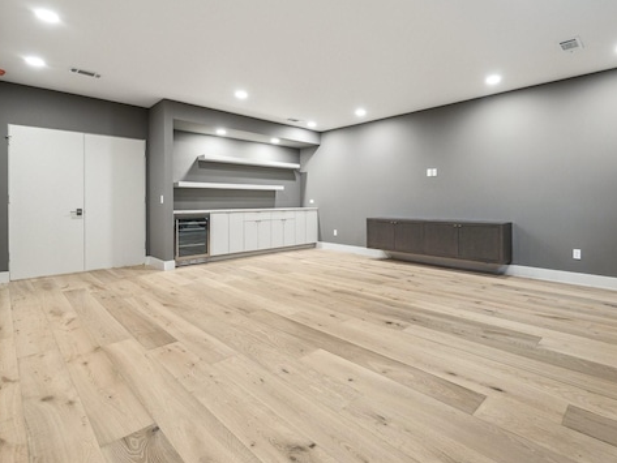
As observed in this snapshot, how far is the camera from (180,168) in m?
6.23

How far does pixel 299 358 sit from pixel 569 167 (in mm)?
4089

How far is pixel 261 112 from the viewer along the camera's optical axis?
233 inches

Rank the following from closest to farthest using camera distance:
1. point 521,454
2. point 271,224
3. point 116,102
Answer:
1. point 521,454
2. point 116,102
3. point 271,224

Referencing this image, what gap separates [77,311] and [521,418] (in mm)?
3692

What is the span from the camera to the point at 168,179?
5396mm

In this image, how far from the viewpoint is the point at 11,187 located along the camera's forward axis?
4.81m

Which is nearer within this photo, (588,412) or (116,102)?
(588,412)

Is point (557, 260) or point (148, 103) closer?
point (557, 260)

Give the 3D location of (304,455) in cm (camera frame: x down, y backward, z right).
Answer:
(89, -141, -1)

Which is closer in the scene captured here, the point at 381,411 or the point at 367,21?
the point at 381,411

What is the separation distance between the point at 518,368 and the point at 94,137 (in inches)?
237

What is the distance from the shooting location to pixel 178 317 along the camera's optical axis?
10.4ft

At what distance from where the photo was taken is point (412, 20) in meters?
2.78

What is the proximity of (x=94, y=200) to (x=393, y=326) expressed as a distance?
16.0 feet

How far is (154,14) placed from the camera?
293 cm

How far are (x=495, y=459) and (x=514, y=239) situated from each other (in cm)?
390

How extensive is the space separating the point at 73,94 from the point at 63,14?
260 centimetres

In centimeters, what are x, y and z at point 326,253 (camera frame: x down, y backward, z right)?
(43, -678, 40)

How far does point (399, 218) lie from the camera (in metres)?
5.79

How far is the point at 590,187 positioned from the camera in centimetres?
378

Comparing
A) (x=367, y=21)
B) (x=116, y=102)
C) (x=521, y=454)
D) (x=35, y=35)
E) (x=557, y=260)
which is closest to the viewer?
(x=521, y=454)

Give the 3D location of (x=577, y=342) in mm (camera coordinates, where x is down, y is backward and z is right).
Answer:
(800, -2308, 1948)
